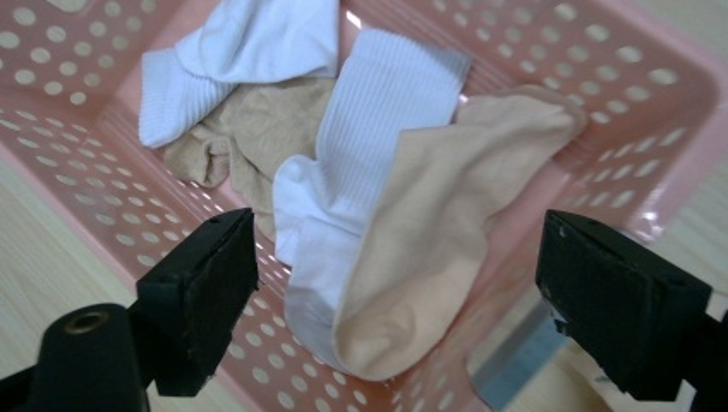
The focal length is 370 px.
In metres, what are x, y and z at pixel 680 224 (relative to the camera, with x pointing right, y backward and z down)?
(0.173, -0.201, 0.010)

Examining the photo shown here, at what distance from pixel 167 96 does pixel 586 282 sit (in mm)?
245

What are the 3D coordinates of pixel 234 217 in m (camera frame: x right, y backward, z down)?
(-0.030, -0.088, 0.003)

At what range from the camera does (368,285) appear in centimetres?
17.4

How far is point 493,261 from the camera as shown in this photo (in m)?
0.213

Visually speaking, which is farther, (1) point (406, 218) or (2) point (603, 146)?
(2) point (603, 146)

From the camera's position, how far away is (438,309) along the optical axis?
20.6 centimetres

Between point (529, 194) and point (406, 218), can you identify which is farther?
point (529, 194)

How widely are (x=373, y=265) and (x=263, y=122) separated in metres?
0.110

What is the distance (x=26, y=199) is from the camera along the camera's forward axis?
0.877 feet

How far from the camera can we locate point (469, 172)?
0.179 meters

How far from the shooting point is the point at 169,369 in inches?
2.61

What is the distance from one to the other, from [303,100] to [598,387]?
0.231 meters

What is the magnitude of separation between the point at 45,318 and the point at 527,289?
31.3 cm

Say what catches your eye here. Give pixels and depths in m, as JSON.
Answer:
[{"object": "white sock", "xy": [361, 163], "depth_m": 0.211}, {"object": "beige sock", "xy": [430, 232], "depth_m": 0.178}]

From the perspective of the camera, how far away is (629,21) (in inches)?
5.33

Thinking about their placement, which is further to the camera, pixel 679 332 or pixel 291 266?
pixel 291 266

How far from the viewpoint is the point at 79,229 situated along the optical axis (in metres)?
0.163
